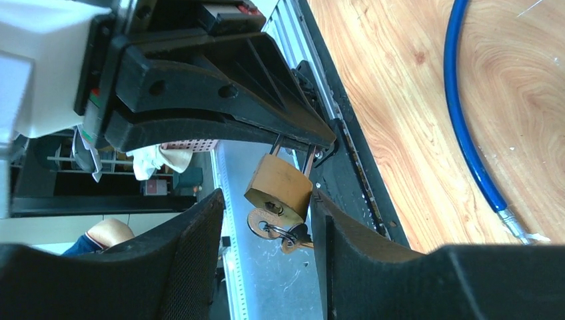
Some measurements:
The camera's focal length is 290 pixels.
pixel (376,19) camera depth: 396 millimeters
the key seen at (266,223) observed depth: 141 millimeters
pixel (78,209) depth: 3837 millimeters
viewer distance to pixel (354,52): 432 millimeters
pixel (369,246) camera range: 77 millimeters
